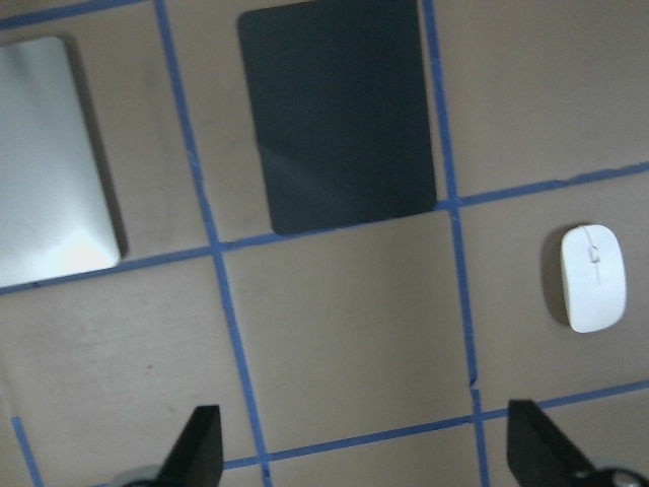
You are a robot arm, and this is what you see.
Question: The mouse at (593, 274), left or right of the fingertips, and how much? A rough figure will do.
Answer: Right 25 centimetres

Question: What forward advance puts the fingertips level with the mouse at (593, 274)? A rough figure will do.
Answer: Approximately 30 centimetres

